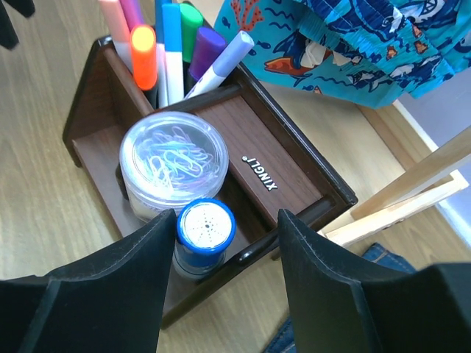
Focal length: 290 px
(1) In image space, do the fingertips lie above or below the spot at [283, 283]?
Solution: Above.
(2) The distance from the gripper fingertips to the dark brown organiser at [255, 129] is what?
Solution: 73 mm.
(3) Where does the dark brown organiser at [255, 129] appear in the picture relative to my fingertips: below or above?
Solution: Above.
